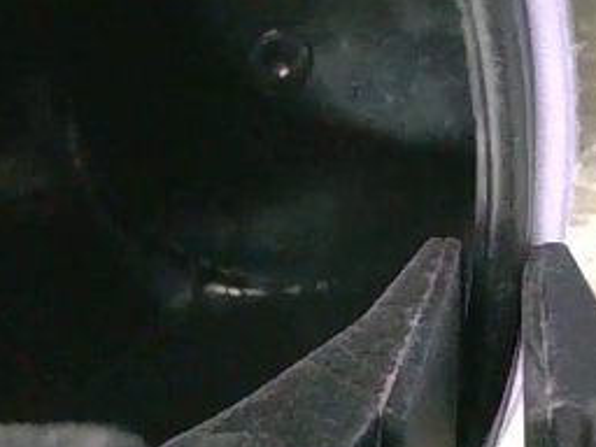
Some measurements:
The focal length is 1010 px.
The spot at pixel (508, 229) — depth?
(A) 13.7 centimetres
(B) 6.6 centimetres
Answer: A
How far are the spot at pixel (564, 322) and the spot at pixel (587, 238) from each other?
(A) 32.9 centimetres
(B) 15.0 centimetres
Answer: A
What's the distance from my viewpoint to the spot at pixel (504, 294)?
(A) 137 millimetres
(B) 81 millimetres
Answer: A
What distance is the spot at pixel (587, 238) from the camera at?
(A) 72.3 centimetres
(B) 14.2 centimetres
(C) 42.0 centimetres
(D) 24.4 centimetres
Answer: C
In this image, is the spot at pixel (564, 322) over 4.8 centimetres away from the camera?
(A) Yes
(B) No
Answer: A
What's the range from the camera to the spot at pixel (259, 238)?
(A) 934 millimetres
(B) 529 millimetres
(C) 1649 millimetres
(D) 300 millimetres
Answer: D
